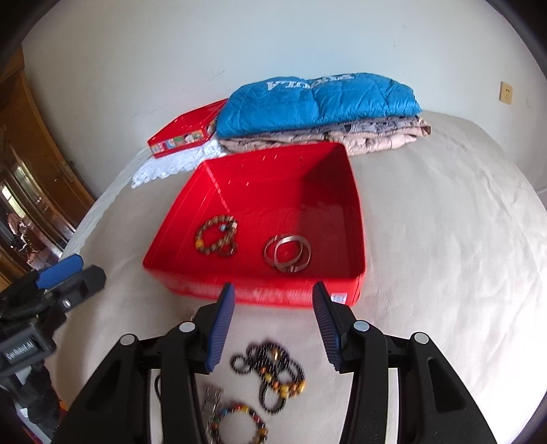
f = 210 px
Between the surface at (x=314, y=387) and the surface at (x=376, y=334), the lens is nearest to the surface at (x=376, y=334).
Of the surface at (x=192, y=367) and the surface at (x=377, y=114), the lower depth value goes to the surface at (x=192, y=367).
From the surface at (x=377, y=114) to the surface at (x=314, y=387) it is 46 centimetres.
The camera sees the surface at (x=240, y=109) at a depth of 43 centimetres.
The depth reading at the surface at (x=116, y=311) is 27 centimetres.
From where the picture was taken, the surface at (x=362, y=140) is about 37 centimetres away.
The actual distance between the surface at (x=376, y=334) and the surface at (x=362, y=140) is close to 40 centimetres.
